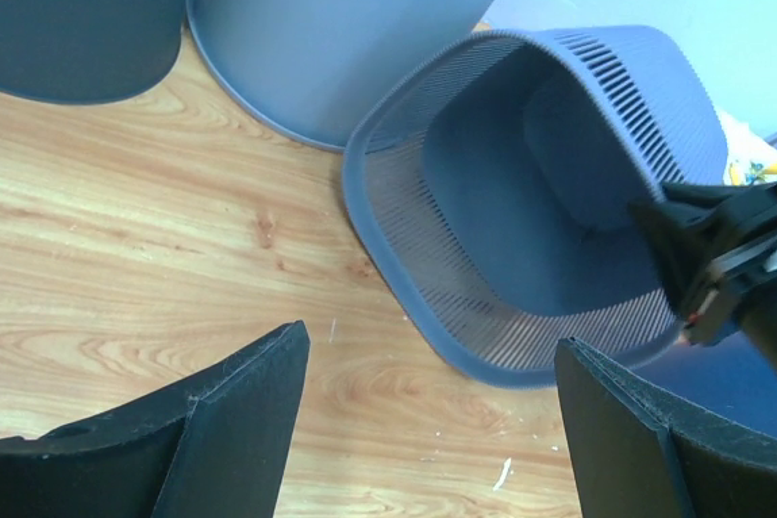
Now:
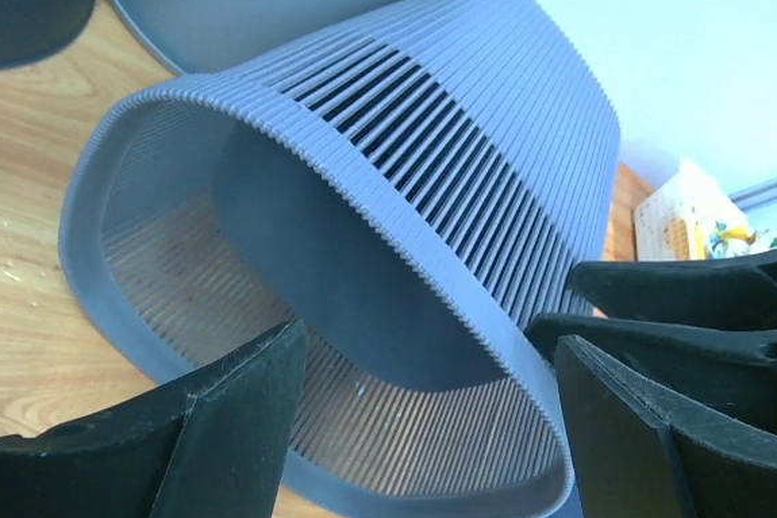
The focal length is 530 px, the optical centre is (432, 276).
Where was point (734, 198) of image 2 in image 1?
[770, 141]
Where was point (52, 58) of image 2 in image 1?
[151, 85]
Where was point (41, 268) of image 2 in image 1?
[166, 249]
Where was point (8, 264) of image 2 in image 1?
[143, 247]
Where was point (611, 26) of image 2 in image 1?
out of view
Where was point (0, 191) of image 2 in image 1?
[129, 192]
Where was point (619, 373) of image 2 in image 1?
on the gripper
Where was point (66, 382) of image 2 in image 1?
[197, 336]
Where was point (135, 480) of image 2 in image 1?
on the gripper
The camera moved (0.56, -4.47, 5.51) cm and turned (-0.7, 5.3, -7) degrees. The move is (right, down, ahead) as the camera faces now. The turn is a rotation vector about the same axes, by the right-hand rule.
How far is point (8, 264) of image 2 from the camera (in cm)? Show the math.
In image 1: (143, 247)
Lens distortion: small
Corrected for the turn = (143, 247) rotated by (0.7, -5.3, 7) degrees = (82, 198)
Disparity in x = 82 − 8 = 74 px
Pixels from centre = 82 − 432 = -350 px
Depth = (focal length × move right − pixels from centre × move ahead) ÷ disparity = (530 × 0.56 − (-350) × 5.51) ÷ 74 = (296.8 − (-1928.5)) ÷ 74 = 2225.3 ÷ 74 = 30.1 cm
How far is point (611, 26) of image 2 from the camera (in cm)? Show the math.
In image 1: out of view, so can't triangulate
Depth by eye ≈ 65.3 cm
